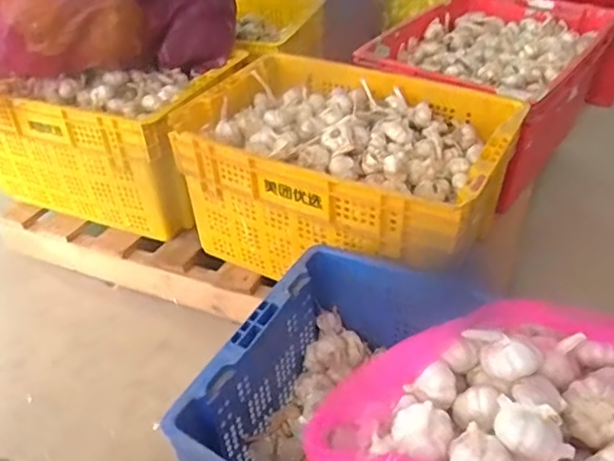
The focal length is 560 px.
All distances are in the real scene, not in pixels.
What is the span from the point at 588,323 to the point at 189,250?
846 mm

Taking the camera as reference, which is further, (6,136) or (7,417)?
(6,136)

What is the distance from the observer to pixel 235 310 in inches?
47.27

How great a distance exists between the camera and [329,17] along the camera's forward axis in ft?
5.667

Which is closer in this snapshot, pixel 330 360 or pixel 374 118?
pixel 330 360

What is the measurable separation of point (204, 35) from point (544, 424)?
99.1 cm

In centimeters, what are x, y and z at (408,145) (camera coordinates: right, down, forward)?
(17.0, -14.4, 95.2)

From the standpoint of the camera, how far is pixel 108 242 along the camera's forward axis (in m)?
1.261

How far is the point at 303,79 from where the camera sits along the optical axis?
120.6 cm

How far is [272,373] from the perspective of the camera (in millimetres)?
852

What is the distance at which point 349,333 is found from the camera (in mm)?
929

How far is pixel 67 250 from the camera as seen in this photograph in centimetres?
128.5

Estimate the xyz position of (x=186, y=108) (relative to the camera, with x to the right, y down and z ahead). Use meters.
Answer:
(-0.219, -0.221, 1.028)

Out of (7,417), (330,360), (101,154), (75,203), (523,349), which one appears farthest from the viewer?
(75,203)

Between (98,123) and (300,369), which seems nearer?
(300,369)

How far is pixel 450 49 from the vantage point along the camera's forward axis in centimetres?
122.6

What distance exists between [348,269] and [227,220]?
0.284 m

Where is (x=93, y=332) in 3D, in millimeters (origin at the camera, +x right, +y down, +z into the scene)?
(-459, 221, 1216)

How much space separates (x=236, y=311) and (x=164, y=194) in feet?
0.950

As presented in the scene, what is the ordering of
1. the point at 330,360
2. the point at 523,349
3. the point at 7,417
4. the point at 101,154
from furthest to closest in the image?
1. the point at 101,154
2. the point at 7,417
3. the point at 330,360
4. the point at 523,349

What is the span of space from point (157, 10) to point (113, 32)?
0.105 meters

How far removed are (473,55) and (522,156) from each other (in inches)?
9.81

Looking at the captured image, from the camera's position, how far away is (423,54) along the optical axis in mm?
1292
